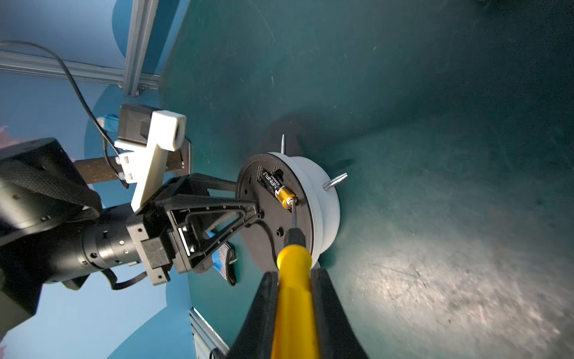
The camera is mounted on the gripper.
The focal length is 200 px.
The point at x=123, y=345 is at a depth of five hundred seventy-one millimetres.
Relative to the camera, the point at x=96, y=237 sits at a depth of one hundred ninety-two millimetres.
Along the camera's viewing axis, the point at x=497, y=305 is one hundred twenty-two millimetres out.
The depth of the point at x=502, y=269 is one hundred nineteen millimetres.
